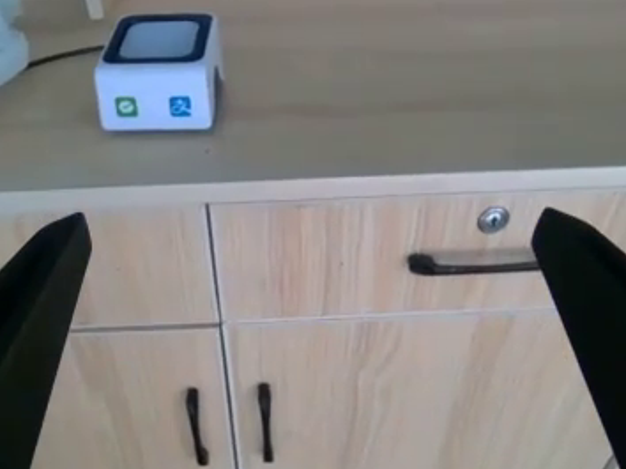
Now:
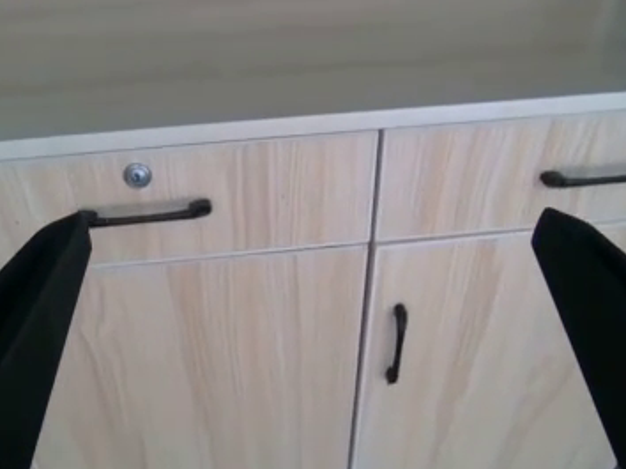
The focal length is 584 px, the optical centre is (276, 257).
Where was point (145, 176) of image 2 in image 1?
[502, 220]
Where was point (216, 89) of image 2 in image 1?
[571, 120]
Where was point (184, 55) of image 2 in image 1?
[497, 76]
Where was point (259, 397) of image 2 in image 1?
[504, 453]
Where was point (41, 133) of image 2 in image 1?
[404, 168]
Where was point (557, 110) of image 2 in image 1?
out of view
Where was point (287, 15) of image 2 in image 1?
[576, 31]
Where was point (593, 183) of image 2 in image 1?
out of view
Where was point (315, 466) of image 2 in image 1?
out of view
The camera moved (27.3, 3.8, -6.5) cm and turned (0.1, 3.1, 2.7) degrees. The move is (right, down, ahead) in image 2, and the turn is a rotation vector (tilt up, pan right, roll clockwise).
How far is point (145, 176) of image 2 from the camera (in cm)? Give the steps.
Same point in image 1: (502, 220)
Lens distortion: small
Corrected for the turn = (502, 220) rotated by (-0.1, -3.1, -2.7) degrees = (464, 212)
Disparity in x = 464 - 145 = 319 px
Pixels from centre = 464 - 276 = 188 px
Depth = (focal length * move right - pixels from centre * move ahead) / disparity = (584 * 27.3 - 188 * (-6.5)) / 319 = (15943.2 - (-1222)) / 319 = 17165.2 / 319 = 53.8 cm
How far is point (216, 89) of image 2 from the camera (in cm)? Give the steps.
Same point in image 1: (571, 120)
Lens distortion: small
Corrected for the turn = (571, 120) rotated by (-0.1, -3.1, -2.7) degrees = (526, 112)
Disparity in x = 526 - 216 = 310 px
Pixels from centre = 526 - 276 = 250 px
Depth = (focal length * move right - pixels from centre * move ahead) / disparity = (584 * 27.3 - 250 * (-6.5)) / 310 = (15943.2 - (-1625)) / 310 = 17568.2 / 310 = 56.7 cm
